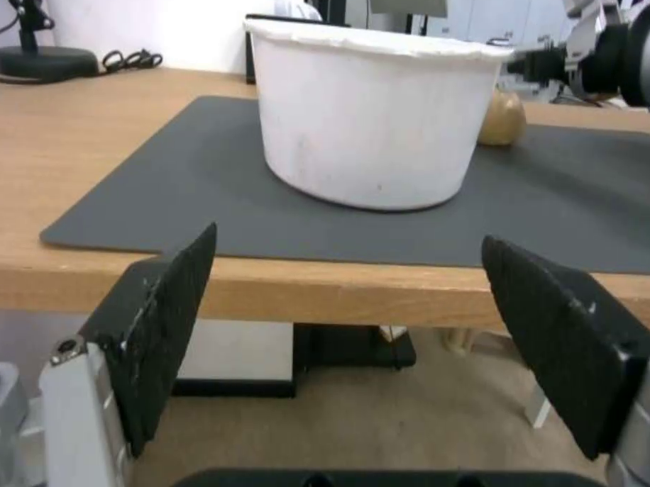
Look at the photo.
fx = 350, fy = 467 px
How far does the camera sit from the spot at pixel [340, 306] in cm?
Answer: 21.9cm.
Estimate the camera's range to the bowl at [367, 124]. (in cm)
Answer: 25.1cm.
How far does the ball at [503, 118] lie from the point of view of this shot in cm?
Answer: 45.0cm.
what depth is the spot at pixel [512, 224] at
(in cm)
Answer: 29.5cm.
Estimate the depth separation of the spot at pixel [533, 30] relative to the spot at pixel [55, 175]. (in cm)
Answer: 243.7cm.
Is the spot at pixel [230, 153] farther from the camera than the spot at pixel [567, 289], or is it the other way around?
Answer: The spot at pixel [230, 153].
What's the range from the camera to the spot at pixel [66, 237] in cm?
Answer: 21.9cm.
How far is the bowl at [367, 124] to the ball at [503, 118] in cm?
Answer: 28.9cm.
